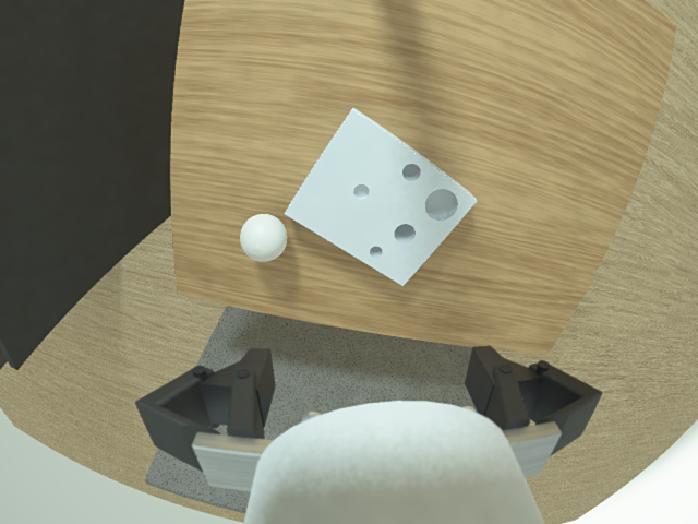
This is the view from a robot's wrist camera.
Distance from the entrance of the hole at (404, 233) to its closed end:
0.032 metres
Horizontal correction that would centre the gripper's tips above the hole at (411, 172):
0.060 metres
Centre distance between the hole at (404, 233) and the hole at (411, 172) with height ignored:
0.087 metres
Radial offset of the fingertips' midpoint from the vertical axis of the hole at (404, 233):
0.117 metres
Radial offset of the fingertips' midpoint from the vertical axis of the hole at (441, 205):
0.118 metres
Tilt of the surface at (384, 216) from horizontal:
0°
